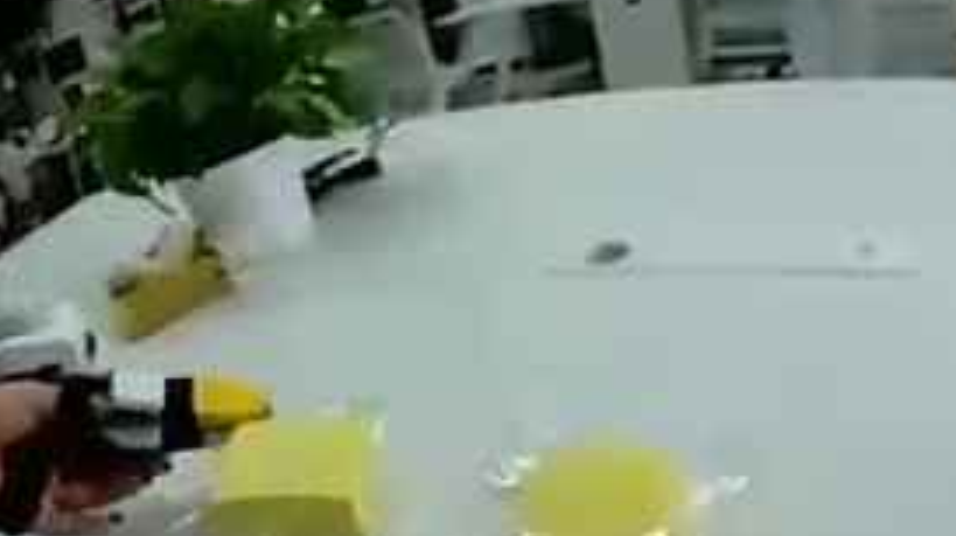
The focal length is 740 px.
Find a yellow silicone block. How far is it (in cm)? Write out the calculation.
Location: (607, 523)
Endpoints: (523, 532), (695, 532)
Span in pixels = 695 - 523 = 172 px
Real span ≈ 7.5 cm
Distance from the camera = focal length · real span / span in pixels = 740 · 7.5 / 172 = 32.3 cm
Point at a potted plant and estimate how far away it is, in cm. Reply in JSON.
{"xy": [187, 120], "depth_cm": 67.9}
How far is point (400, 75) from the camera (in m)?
3.163
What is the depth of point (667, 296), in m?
0.539
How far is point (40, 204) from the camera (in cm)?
477.3
